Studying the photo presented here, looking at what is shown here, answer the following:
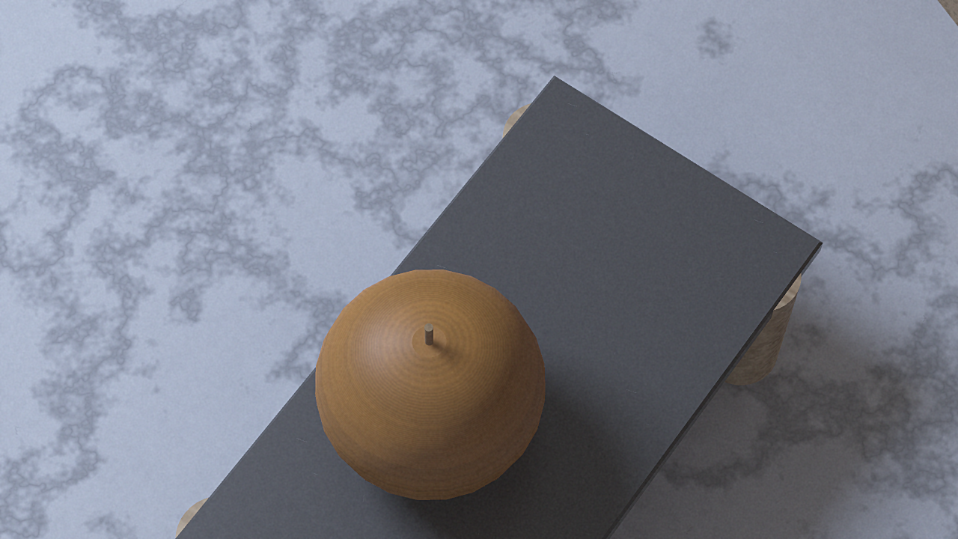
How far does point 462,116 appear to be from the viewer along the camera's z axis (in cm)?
85.0

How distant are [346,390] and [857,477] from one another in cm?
20.6

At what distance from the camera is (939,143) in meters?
0.847

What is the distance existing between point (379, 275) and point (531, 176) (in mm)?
82

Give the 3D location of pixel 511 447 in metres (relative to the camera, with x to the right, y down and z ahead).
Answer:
(0.010, 0.053, 0.685)

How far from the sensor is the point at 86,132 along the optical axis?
0.846m

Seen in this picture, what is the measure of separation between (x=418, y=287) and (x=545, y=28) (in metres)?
0.210

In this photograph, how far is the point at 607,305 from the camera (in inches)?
29.48

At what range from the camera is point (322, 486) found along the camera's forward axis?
721 millimetres

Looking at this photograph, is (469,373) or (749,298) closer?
(469,373)

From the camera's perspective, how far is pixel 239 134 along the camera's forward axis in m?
0.846

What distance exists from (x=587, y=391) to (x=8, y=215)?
0.762ft

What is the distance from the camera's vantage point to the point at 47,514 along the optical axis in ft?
2.568

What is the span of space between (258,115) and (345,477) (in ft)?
0.590

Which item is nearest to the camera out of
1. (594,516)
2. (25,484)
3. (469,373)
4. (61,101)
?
(469,373)

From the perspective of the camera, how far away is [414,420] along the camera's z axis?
66.9 centimetres

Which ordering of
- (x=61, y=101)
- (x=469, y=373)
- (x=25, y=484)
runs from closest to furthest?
(x=469, y=373), (x=25, y=484), (x=61, y=101)

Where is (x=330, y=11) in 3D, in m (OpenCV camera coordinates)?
(-0.056, -0.097, 0.869)

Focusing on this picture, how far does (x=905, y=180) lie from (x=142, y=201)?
0.907 ft

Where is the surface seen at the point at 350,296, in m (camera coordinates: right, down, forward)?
(-0.045, 0.009, 0.819)

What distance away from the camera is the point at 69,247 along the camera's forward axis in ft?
2.710

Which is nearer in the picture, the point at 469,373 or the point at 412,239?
the point at 469,373
